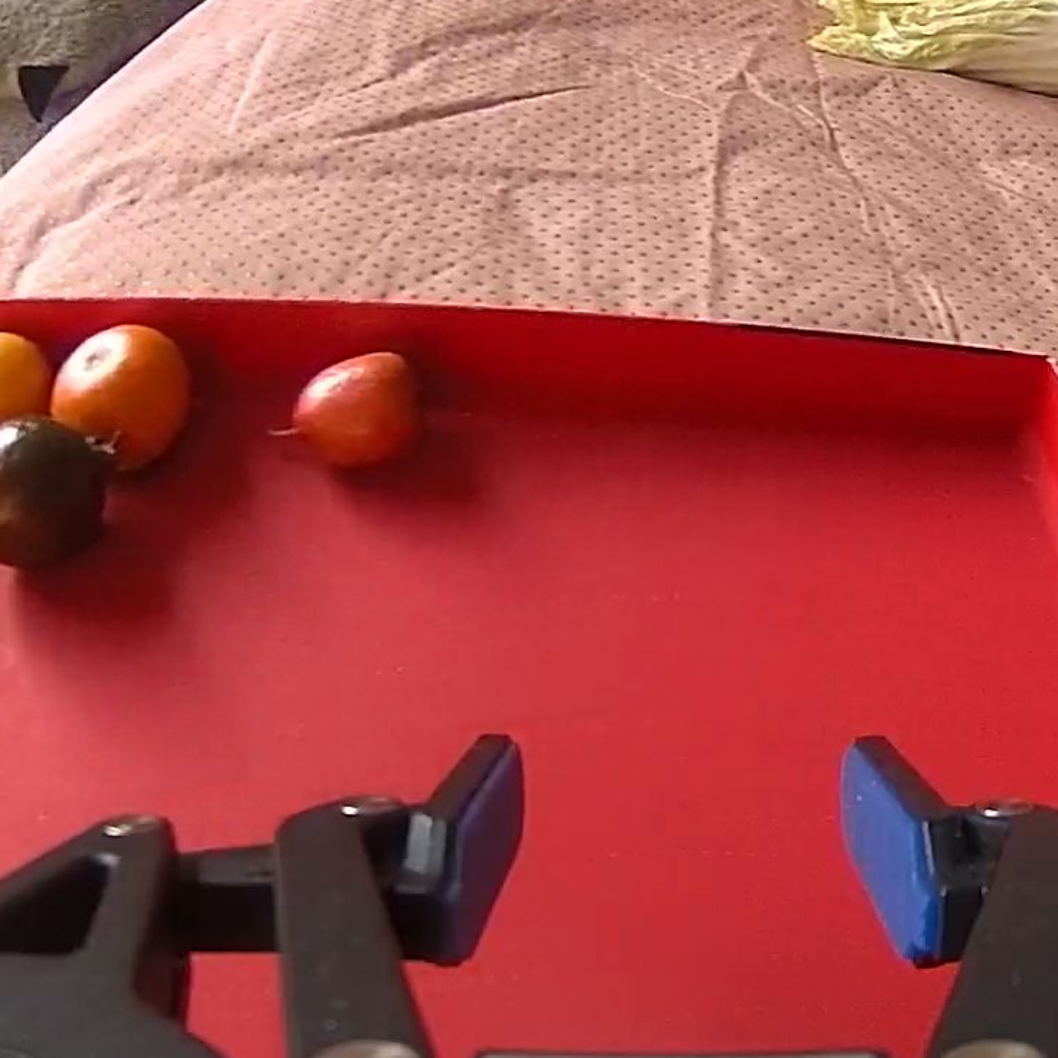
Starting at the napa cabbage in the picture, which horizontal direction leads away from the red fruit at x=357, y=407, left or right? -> right
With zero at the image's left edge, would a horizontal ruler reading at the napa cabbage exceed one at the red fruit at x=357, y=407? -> yes
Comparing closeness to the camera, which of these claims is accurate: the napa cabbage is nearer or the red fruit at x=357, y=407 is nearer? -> the red fruit is nearer
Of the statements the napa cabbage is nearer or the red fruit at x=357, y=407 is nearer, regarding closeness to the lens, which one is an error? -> the napa cabbage is nearer
